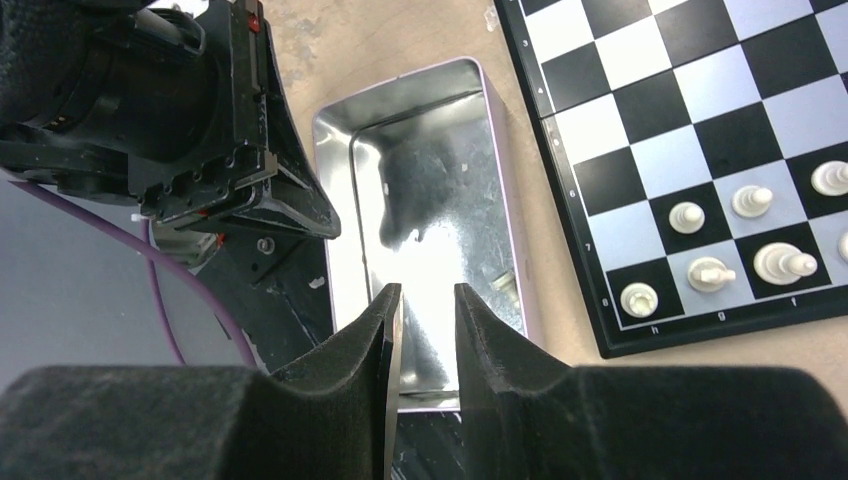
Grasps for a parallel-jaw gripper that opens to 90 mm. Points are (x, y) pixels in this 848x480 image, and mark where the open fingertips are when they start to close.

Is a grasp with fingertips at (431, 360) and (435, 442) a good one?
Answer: Yes

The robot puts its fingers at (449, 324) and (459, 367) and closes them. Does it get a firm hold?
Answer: No

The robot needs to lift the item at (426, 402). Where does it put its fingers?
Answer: [[430, 380], [435, 423]]

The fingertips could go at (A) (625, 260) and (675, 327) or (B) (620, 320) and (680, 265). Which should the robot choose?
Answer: A

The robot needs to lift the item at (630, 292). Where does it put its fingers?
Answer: [[619, 282], [658, 317]]

